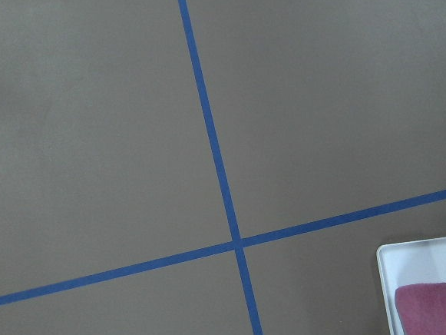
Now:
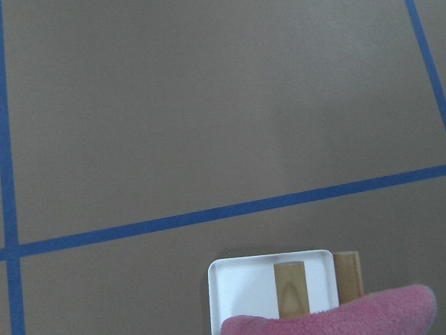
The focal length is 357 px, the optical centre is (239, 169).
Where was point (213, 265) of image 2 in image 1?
[380, 249]
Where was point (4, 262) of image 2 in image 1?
[233, 251]
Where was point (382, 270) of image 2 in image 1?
out of view
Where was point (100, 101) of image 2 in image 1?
[281, 132]
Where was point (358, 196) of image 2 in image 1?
out of view
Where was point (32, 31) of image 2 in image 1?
[225, 84]
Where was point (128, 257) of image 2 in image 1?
[316, 245]
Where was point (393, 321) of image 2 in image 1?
out of view
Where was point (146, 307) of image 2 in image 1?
[333, 280]
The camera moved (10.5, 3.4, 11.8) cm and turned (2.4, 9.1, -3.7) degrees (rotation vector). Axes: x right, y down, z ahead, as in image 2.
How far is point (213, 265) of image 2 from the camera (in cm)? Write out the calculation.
In image 1: (380, 249)
Lens distortion: small
Without the rotation = (380, 249) rotated by (-2.4, -9.1, 3.7) degrees = (313, 268)
Shift in x = 313 − 213 = 100 px
Pixels from centre = 313 − 239 = 74 px
Depth = (focal length × move right − pixels from centre × move ahead) / shift = (357 × 10.5 − 74 × 11.8) / 100 = (3748.5 − 873.2) / 100 = 2875.3 / 100 = 28.8 cm
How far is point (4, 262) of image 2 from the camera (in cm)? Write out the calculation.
In image 1: (233, 251)
Lens distortion: small
Without the rotation = (233, 251) rotated by (-2.4, -9.1, 3.7) degrees = (169, 266)
Shift in x = 169 − 4 = 165 px
Pixels from centre = 169 − 239 = -70 px
Depth = (focal length × move right − pixels from centre × move ahead) / shift = (357 × 10.5 − (-70) × 11.8) / 165 = (3748.5 − (-826)) / 165 = 4574.5 / 165 = 27.7 cm
